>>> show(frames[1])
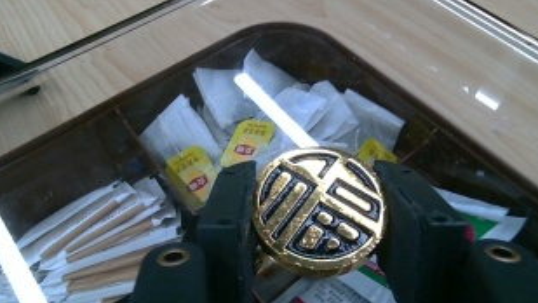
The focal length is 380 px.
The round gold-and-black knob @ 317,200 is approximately 2.9cm in width.
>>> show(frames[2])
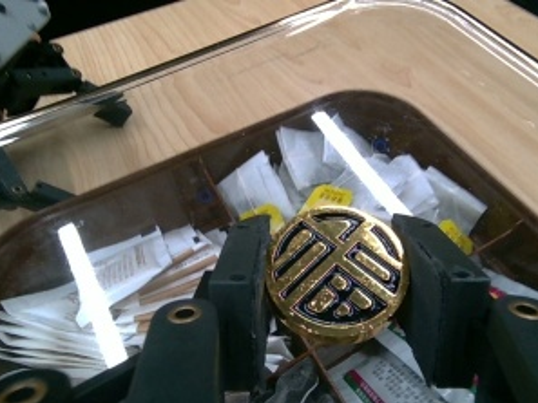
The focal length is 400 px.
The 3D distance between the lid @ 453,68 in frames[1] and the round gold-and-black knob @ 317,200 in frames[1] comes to 26.4cm.
